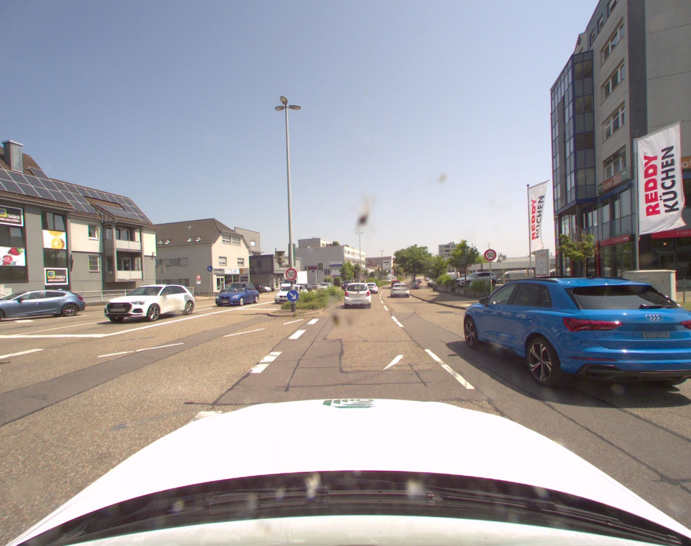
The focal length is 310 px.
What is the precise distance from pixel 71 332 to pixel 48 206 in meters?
21.2

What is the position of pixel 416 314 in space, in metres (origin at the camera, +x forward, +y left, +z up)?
(15.16, -3.43, -1.99)

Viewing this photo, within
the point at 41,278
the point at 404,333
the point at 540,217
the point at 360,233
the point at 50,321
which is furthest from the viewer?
the point at 360,233

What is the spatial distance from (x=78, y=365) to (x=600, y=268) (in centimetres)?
3366

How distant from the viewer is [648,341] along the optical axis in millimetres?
3441

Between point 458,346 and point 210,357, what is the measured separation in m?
5.60

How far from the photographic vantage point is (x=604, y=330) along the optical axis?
3648 mm

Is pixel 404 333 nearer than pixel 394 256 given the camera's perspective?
Yes

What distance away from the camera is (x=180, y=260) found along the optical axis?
48.6m

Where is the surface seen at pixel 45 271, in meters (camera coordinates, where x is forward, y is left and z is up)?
(24.69, 23.77, 0.11)

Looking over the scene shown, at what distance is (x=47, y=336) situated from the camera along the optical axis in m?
9.76

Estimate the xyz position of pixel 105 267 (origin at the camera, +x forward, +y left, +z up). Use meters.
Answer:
(31.41, 24.11, 0.49)

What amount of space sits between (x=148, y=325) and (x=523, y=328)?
12.4 meters

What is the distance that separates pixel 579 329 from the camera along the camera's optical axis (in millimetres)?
3885

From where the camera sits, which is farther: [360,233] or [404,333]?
[360,233]

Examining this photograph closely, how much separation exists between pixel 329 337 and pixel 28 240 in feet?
92.3

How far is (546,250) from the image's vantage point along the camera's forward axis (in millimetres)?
16747

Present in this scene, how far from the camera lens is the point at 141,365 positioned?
606 cm

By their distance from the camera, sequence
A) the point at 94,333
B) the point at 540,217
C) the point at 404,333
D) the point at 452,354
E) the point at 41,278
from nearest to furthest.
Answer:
1. the point at 452,354
2. the point at 404,333
3. the point at 94,333
4. the point at 540,217
5. the point at 41,278

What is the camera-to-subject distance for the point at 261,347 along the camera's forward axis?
7.59m

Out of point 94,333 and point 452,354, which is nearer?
point 452,354

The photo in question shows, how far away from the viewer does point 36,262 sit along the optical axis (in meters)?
24.1

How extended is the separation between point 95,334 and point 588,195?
34.4 metres
